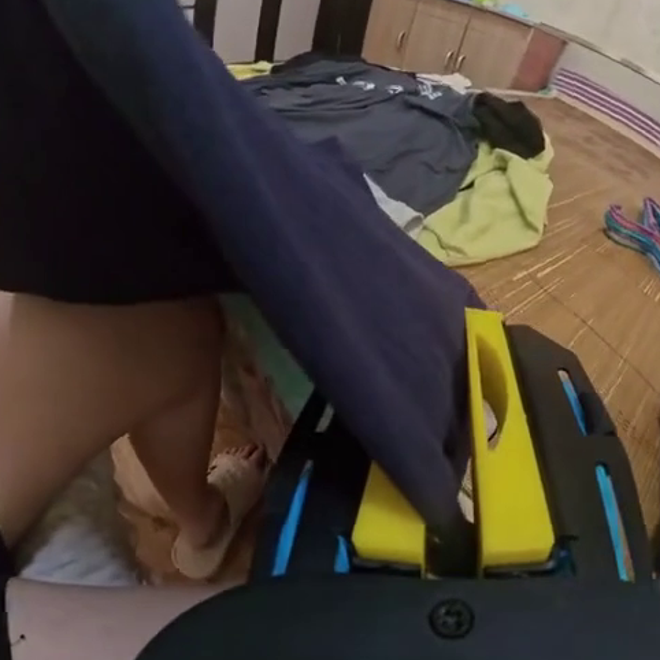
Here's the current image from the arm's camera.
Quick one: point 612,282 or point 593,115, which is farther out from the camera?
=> Point 593,115
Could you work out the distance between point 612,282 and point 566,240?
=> 11 cm
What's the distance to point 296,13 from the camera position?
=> 240 cm
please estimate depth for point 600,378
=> 35 cm
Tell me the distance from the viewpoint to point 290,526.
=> 7 cm
